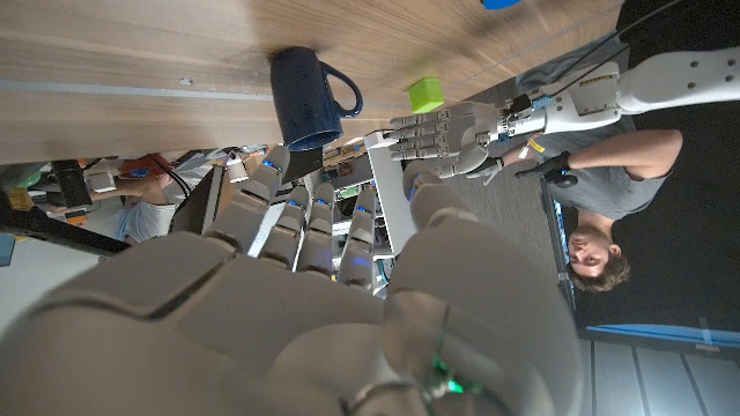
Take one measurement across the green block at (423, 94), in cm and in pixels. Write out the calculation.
Physical size ≈ 6.8 cm
Edges: (410, 98), (440, 91)
Size in pixels = sqrt((440 - 410)^2 + (98 - 91)^2) = 31 px
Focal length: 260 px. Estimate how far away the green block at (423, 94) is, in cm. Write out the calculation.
Depth = focal length * physical size / size in pixels = 260 * 6.8 / 31 = 57.0 cm
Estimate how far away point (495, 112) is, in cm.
46.5
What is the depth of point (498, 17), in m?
0.401
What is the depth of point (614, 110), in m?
0.399
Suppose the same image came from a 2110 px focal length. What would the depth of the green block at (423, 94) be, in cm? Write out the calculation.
Depth = focal length * physical size / size in pixels = 2110 * 6.8 / 31 = 462.8 cm
